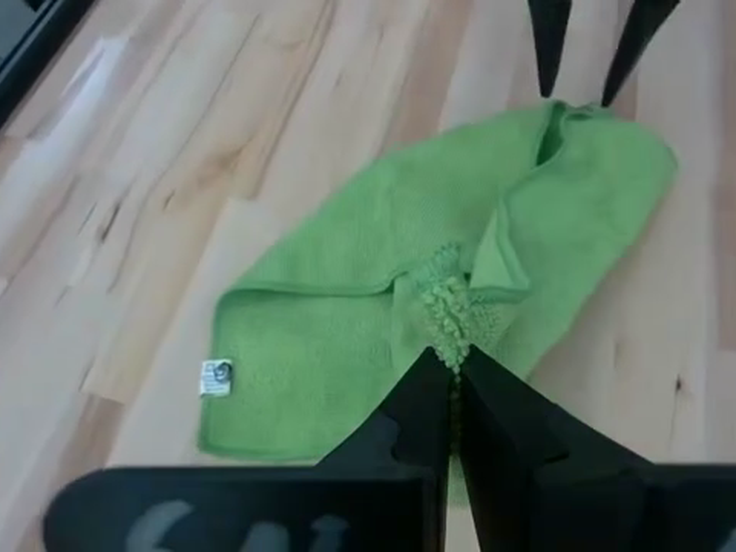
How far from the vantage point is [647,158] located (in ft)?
0.95

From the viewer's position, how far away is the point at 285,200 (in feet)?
1.14

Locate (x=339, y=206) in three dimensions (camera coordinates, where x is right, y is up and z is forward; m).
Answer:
(-0.018, 0.045, 0.322)

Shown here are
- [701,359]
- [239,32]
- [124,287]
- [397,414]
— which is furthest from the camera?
[239,32]

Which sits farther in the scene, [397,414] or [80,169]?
[80,169]

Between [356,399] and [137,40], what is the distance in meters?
0.39

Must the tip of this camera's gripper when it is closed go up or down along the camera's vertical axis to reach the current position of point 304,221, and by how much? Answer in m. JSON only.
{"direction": "up", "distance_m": 0.055}

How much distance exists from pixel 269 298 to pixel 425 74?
0.21 meters

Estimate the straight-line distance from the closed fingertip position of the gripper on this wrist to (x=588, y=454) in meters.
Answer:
0.05

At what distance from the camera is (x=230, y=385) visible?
0.947 feet

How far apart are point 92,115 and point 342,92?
209 millimetres

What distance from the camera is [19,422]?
12.19 inches

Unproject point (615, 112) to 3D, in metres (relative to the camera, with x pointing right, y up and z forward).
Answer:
(0.170, 0.112, 0.330)

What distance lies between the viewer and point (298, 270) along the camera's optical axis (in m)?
0.31

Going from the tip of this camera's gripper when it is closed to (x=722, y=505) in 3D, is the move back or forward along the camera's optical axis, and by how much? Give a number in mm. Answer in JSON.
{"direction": "back", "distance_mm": 75}

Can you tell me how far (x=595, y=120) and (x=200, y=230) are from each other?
0.27 meters

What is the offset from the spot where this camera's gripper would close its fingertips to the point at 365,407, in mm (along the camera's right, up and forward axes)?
(-19, -50, 159)

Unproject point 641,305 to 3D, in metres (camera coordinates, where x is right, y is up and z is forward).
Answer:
(0.155, -0.017, 0.270)

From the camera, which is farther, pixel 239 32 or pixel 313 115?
pixel 239 32

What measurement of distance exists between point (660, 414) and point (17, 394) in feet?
1.23

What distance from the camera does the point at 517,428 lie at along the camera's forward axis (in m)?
0.07

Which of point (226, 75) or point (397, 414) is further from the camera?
point (226, 75)

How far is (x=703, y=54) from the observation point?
13.36 inches

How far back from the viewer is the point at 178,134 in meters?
0.39

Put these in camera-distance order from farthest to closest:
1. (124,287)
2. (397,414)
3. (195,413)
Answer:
(124,287) → (195,413) → (397,414)

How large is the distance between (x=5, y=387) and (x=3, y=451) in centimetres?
4.1

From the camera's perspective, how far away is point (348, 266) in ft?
0.99
